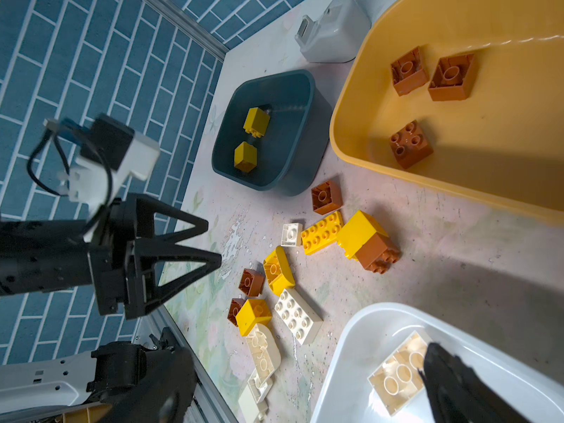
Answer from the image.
If the yellow brick at pixel (254, 313) were knocked directly away from the brown lego at pixel (454, 75), would it slide toward the left or right edge of the picture?
1) right
2) left
Answer: 2
In a Cartesian frame with y pointing up over the image, would subtracting the y of the yellow lego at pixel (318, 237) from the y of the yellow brick at pixel (254, 313) give a negative or positive number?
1) positive
2) negative
Answer: 2
If I rotate the picture 90 degrees clockwise, is the gripper below or above the brown lego at pixel (454, 75)?
1) below
2) above
Answer: 2
Gripper yanks the yellow brick at pixel (254, 313) sideways, camera view: which way does it go, left or right?
1) right
2) left
Answer: 1
